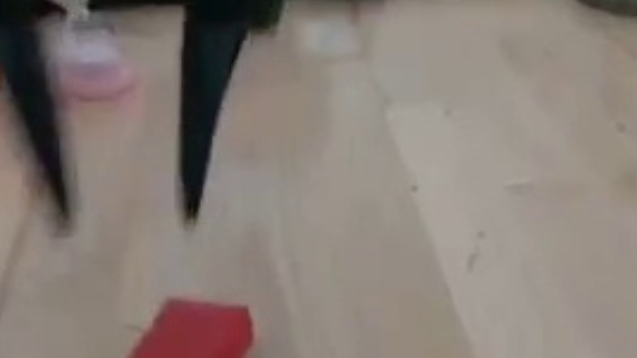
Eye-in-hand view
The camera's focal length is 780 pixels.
The real-world distance between the surface at (x=60, y=187) and the surface at (x=387, y=53) is approximately 35 centimetres.
Seen from the camera, the surface at (x=277, y=354) lies at a depth of 30 centimetres.
From the camera's viewpoint, the closer of the surface at (x=60, y=187) and the surface at (x=387, y=53) is the surface at (x=60, y=187).
The Euclidean distance from the surface at (x=435, y=115) to the surface at (x=528, y=113) measures 6 centimetres.
By my estimate, the surface at (x=299, y=142) is 45 centimetres from the camera.
In this photo, of the surface at (x=8, y=297) and the surface at (x=435, y=115), the one closer to the camera is the surface at (x=8, y=297).
Seen from the camera, the surface at (x=528, y=113) lies at a depth of 46 centimetres.
The segment joining the surface at (x=299, y=142) and the surface at (x=8, y=297) has a length of 17 centimetres.
